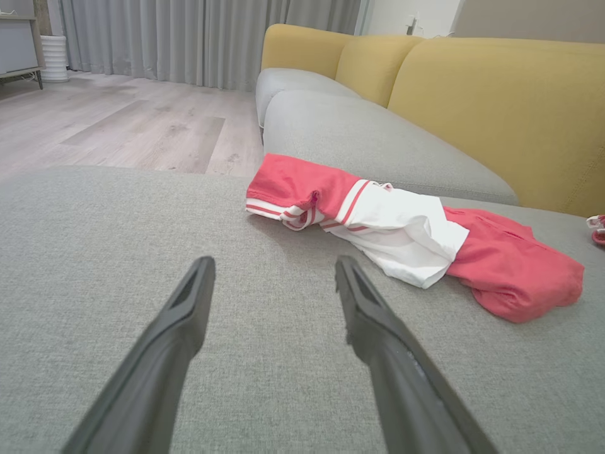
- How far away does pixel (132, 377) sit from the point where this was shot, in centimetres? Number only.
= 5.8
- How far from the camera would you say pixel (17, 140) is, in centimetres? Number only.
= 131.5
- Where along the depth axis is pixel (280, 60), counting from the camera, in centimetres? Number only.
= 260.4
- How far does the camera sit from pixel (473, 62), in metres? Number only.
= 1.055
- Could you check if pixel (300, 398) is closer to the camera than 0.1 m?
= No
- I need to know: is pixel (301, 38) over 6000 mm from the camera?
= No
